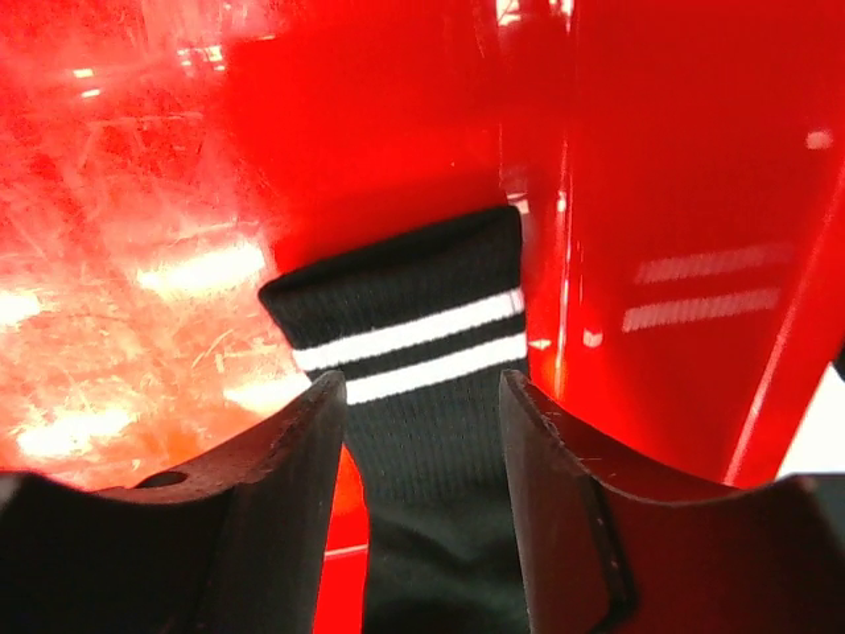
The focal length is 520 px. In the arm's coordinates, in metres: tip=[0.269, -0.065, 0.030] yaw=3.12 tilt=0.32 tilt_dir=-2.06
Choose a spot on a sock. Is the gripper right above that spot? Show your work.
Sock: pixel (417, 313)
Spot straight below the gripper: (414, 352)
Offset right in the picture ≈ 0.002 m
Offset up in the picture ≈ 0.014 m
Picture right, in the arm's axes = (cos(yaw), sin(yaw)) = (cos(3.12), sin(3.12)) = (-1.000, 0.022)
Picture up, in the arm's axes = (-sin(yaw), cos(yaw)) = (-0.022, -1.000)
Move = offset right · picture right + offset up · picture up = 0.002 · (-1.000, 0.022) + 0.014 · (-0.022, -1.000) = (-0.002, -0.014) m
Target = tip + move = (0.269, -0.065) + (-0.002, -0.014) = (0.267, -0.079) m
Distance to move = √((-0.002)² + (-0.014)²) = 0.014 m
Lined up (within 0.02 m)? 0.014 < 0.02, so yes
